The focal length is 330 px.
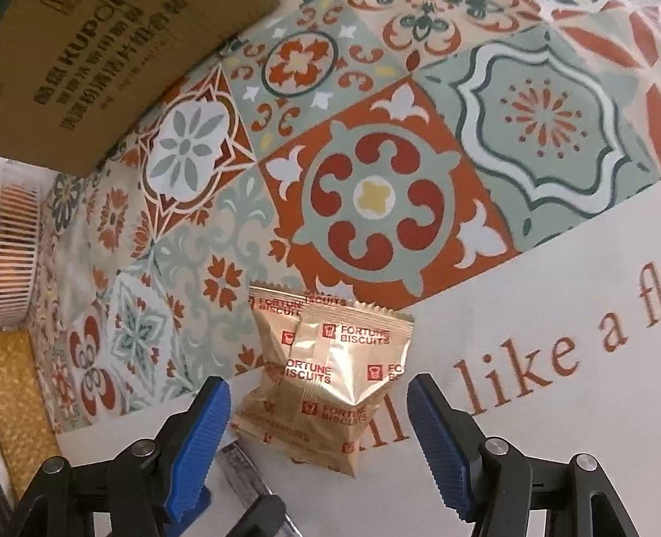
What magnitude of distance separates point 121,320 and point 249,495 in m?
0.155

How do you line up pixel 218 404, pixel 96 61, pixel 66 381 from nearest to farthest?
pixel 218 404 < pixel 96 61 < pixel 66 381

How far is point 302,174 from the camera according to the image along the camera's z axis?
160 mm

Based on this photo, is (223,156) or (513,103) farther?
(223,156)

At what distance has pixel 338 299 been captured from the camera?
135mm

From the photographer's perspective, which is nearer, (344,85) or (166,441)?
(166,441)

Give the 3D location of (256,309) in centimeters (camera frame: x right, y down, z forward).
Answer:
(-3.0, 1.6, 13.1)

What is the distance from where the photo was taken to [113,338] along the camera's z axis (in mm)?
214

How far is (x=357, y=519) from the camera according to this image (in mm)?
134

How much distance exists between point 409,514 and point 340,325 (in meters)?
0.101

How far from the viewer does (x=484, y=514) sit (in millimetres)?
50

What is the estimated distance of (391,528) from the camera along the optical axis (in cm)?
12.7

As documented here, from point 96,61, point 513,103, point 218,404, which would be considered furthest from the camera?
point 96,61

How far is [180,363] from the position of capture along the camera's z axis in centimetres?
18.3

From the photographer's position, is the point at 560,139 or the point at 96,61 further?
the point at 96,61

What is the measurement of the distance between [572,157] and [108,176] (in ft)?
1.054

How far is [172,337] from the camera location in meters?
0.187

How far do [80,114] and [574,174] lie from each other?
1.003 ft

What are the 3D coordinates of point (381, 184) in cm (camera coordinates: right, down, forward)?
(2.3, -3.7, 14.4)

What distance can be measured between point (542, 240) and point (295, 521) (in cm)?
18.8

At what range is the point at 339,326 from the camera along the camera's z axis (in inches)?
5.05

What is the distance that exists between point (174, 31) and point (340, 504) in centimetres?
29.7

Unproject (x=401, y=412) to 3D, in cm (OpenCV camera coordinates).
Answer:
(3.1, 6.2, 13.3)
